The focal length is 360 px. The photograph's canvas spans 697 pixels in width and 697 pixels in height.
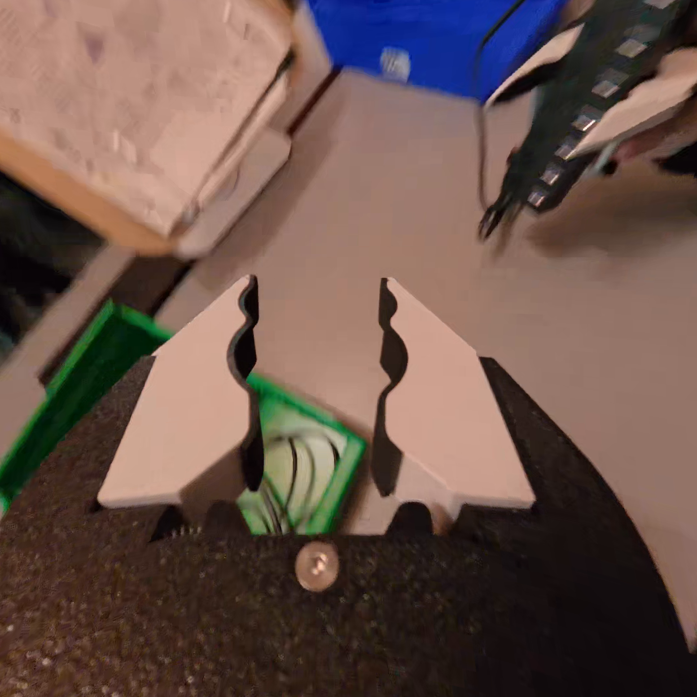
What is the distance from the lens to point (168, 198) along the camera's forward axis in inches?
13.96

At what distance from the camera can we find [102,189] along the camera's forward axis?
1.050 ft

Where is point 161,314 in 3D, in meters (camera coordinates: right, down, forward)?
(-0.254, -0.050, 0.467)

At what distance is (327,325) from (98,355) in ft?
0.807

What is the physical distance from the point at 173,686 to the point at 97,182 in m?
0.405

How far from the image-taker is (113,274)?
507 millimetres

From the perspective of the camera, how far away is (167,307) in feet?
1.538

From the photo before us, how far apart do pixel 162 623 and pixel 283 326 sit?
387 millimetres

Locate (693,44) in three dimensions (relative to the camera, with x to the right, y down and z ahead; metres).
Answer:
(0.212, -0.190, 0.224)

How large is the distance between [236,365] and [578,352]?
352 millimetres

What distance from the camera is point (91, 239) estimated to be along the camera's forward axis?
1596mm

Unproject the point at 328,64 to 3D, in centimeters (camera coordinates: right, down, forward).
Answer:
(-3.2, -46.2, 54.2)

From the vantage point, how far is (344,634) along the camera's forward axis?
0.047 m

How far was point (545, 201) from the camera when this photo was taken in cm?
29.6

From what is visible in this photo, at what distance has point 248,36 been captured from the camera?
367 millimetres

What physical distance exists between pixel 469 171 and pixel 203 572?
0.482m

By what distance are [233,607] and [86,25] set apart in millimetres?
455

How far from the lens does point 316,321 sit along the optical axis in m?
0.416
